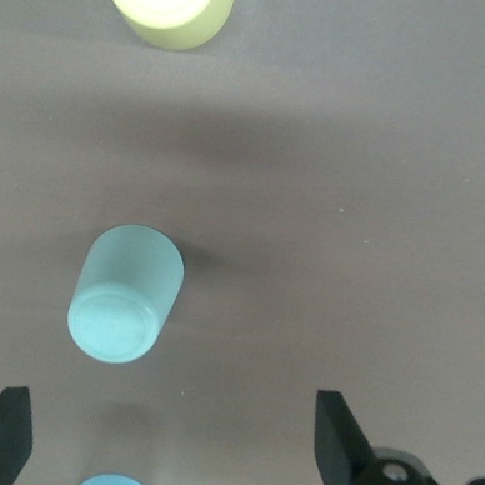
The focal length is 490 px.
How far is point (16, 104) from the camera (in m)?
0.333
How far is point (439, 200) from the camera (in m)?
0.351
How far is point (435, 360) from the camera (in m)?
0.396
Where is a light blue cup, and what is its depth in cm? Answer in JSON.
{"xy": [134, 270], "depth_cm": 30.9}
